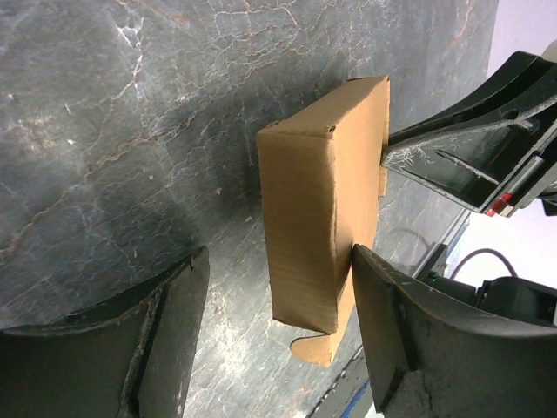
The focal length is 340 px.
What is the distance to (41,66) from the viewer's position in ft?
0.30

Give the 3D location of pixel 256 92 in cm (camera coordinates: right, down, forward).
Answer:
(-1.3, -5.4, 15.8)

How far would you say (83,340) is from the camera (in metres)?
0.06

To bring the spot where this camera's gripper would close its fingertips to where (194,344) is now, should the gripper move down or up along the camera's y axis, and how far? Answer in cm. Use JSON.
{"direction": "down", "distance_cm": 3.0}

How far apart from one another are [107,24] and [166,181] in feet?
0.18

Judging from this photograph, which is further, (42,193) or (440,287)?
(440,287)

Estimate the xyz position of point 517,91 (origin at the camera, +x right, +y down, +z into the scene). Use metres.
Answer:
(0.154, -0.078, 0.223)

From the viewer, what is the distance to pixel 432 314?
2.91 inches

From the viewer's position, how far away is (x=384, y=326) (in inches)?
3.97

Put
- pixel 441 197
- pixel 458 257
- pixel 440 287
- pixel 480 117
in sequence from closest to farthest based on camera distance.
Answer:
1. pixel 480 117
2. pixel 440 287
3. pixel 441 197
4. pixel 458 257

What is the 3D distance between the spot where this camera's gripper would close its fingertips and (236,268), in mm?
34

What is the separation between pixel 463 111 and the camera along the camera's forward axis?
0.23 meters

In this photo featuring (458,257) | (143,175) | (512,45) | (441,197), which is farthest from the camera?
(458,257)

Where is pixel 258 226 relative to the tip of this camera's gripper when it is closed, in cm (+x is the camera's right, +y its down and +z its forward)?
(-1.1, -1.0, 3.1)

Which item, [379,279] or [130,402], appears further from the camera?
[379,279]

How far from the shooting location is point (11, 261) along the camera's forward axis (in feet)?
0.32

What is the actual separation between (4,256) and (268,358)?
15.9 cm

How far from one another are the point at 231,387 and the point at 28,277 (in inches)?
5.06

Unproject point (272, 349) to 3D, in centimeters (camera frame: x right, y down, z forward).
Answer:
(-0.7, 8.9, 21.6)

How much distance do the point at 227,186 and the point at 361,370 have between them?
29.3 centimetres

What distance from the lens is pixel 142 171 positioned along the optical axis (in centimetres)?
12.2

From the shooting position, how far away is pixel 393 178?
32.0 centimetres

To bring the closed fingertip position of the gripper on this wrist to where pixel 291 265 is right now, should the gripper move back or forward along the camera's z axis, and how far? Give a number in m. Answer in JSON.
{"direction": "back", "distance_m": 0.022}

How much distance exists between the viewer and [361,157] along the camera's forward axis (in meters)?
0.15

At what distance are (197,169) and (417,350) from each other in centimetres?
10.4

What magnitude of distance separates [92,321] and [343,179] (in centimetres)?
8.4

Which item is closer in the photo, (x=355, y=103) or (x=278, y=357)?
(x=355, y=103)
